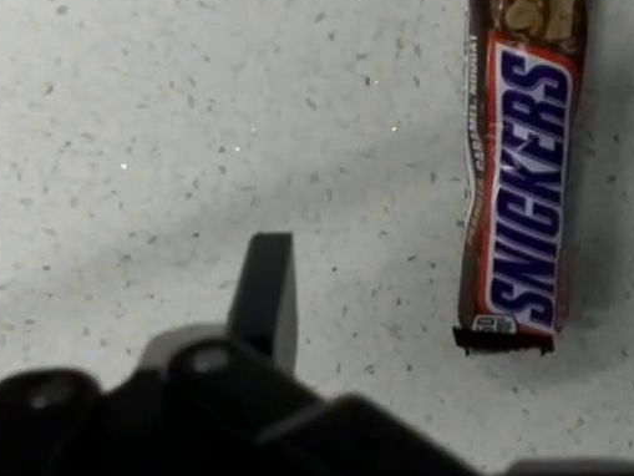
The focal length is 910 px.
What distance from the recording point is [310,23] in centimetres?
26.2

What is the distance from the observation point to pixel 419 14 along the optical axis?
0.850ft

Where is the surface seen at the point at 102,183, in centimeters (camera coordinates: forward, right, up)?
(28.1, -6.5, 1.7)

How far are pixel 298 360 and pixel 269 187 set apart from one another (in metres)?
0.056

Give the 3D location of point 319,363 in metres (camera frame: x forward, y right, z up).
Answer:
(0.291, 0.001, -0.039)

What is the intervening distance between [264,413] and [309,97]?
17.4 cm

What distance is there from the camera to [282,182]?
0.276m

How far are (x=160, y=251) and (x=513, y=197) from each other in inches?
4.31

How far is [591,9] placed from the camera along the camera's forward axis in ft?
0.835

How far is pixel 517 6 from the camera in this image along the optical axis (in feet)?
0.774

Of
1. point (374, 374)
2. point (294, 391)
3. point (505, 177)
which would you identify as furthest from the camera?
point (374, 374)

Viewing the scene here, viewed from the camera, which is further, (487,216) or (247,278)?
(487,216)

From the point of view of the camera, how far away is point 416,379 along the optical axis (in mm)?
290

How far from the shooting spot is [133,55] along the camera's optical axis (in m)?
0.270

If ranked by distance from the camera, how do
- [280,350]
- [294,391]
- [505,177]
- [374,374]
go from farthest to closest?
1. [374,374]
2. [505,177]
3. [280,350]
4. [294,391]

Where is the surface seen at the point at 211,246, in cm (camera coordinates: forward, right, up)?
(28.4, -3.2, -0.2)

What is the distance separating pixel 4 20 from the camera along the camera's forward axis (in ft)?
0.888

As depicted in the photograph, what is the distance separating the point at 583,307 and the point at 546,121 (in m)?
0.066

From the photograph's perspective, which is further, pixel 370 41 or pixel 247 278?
pixel 370 41

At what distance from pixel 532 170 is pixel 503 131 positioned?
13 millimetres

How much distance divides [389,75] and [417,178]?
0.032 metres

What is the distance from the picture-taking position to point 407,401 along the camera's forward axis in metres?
0.293
